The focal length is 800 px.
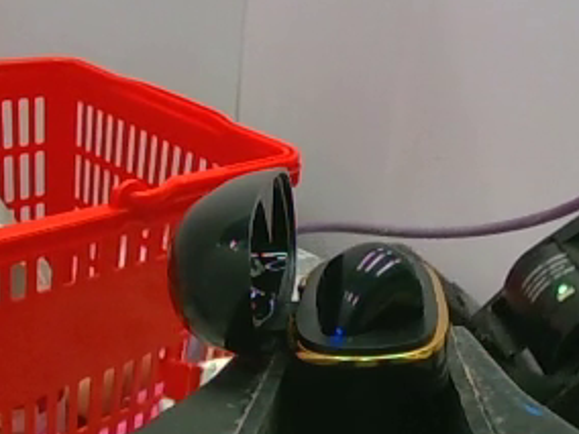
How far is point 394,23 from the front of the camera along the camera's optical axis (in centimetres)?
89.4

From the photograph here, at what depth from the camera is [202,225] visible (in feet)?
0.349

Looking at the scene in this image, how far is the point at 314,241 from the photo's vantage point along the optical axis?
1.022 metres

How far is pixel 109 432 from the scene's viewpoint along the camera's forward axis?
0.567 m

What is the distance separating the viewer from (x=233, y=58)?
3.423 feet

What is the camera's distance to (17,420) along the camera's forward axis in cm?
51.1

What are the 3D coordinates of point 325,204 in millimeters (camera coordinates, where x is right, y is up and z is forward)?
(47, 15, 1025)

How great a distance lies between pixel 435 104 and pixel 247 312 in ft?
2.666

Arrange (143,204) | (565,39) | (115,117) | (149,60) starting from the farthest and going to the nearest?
(149,60) > (565,39) > (115,117) > (143,204)

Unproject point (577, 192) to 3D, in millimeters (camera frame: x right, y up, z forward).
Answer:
(299, 26, 803)

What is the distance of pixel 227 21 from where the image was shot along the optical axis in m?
1.011

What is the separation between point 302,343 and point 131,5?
842mm

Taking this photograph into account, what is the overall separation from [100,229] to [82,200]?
1.066ft

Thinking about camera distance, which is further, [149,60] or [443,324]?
[149,60]

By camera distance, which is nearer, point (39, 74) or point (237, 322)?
point (237, 322)

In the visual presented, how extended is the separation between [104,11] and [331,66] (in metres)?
0.262

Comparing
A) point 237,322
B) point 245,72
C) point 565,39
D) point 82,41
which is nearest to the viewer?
point 237,322

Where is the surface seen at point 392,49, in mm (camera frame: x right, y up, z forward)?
(118, 189, 904)

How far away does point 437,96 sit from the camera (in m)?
0.883

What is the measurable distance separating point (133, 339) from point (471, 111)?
0.479m

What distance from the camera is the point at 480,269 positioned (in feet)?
2.935

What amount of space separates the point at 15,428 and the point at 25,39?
437 millimetres

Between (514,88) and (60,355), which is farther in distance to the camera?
(514,88)
